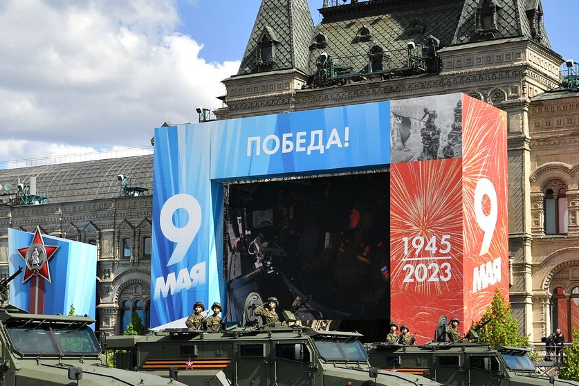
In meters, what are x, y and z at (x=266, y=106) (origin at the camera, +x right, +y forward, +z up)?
(-1.21, 58.15, 4.59)

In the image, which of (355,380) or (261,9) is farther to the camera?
(261,9)

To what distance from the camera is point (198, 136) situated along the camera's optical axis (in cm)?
5245

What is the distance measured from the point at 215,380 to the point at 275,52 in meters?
39.8

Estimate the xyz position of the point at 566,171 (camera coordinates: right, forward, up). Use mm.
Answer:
(12608, 50957, 952)

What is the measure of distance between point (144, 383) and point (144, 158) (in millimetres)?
62642

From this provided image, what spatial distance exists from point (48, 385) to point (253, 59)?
153 feet

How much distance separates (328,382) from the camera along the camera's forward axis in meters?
20.8

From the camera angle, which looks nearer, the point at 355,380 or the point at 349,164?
the point at 355,380

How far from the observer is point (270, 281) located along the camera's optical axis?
5018 centimetres

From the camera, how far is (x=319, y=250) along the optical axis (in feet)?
161

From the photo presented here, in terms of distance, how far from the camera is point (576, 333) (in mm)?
44297

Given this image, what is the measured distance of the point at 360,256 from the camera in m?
48.9

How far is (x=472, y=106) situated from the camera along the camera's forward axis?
47393mm

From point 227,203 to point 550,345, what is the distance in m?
16.1

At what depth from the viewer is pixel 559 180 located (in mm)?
51407

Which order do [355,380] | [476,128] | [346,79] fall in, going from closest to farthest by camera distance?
1. [355,380]
2. [476,128]
3. [346,79]

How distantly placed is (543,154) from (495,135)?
3.33 metres

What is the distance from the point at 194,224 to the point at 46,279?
1276cm

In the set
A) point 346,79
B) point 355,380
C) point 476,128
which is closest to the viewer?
point 355,380

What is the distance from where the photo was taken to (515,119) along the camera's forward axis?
169ft

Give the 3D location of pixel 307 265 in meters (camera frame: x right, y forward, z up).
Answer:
(0.80, 49.27, -3.24)

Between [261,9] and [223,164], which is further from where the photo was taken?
[261,9]
